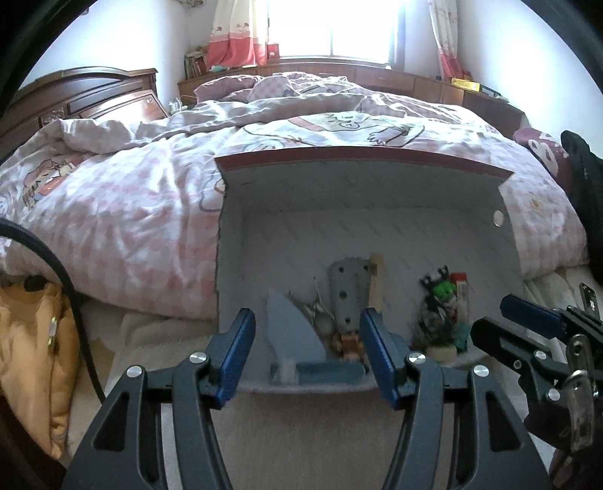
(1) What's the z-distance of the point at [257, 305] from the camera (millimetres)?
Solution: Maybe 202 millimetres.
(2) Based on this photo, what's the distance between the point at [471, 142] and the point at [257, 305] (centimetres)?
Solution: Roughly 43.1 centimetres.
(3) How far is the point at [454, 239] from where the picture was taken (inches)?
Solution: Close to 8.7 inches.
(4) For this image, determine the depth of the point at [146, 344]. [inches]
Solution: 7.6 inches from the camera.
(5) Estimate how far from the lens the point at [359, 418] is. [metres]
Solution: Approximately 0.152 metres.
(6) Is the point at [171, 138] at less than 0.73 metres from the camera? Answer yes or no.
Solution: Yes.
